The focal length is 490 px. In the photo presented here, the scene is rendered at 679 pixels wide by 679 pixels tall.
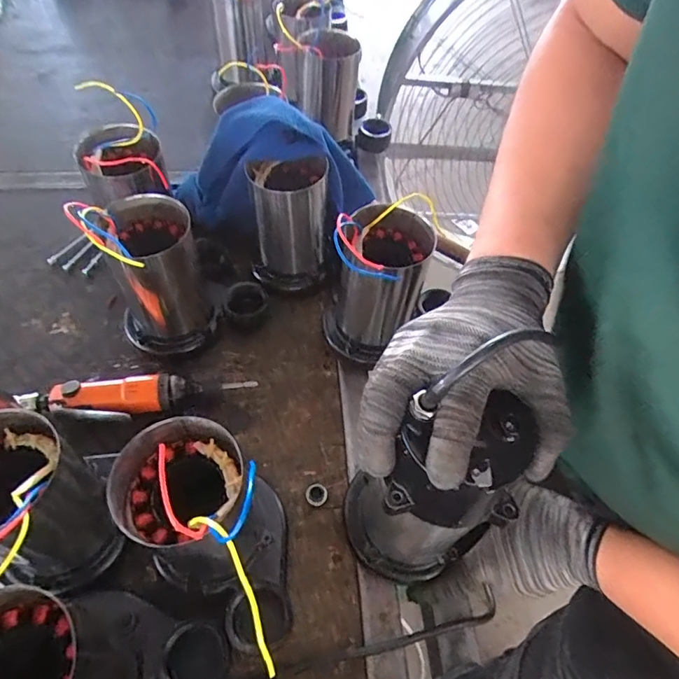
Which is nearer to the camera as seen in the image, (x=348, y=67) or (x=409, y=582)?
(x=409, y=582)

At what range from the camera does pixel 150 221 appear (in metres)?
0.53

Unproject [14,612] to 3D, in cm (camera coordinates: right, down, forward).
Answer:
(-21.4, 17.9, 32.4)

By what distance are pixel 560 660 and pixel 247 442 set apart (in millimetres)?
601

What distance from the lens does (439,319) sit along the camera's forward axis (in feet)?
1.06

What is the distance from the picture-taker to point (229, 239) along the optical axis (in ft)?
2.33

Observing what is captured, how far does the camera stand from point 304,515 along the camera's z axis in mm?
504

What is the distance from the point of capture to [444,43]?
0.96 meters

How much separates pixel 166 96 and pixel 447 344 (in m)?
0.92

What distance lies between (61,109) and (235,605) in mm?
897

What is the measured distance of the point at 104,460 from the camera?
50.1 centimetres

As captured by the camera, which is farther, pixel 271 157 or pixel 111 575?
pixel 271 157

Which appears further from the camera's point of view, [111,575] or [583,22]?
[111,575]

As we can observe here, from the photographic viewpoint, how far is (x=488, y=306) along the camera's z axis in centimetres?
33.3

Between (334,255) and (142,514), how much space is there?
38.3 centimetres

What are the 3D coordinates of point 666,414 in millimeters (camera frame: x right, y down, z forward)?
(186, 43, 280)

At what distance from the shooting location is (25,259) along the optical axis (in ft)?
2.23

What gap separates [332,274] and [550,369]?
37.5 cm

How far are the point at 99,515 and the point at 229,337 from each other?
241 mm

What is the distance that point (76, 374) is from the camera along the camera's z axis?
591mm

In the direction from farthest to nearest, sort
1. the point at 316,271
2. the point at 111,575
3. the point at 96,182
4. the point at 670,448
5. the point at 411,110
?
the point at 411,110 > the point at 316,271 > the point at 96,182 > the point at 111,575 > the point at 670,448

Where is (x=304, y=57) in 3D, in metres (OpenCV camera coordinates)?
(-0.049, -0.390, 0.682)

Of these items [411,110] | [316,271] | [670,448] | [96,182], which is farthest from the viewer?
[411,110]
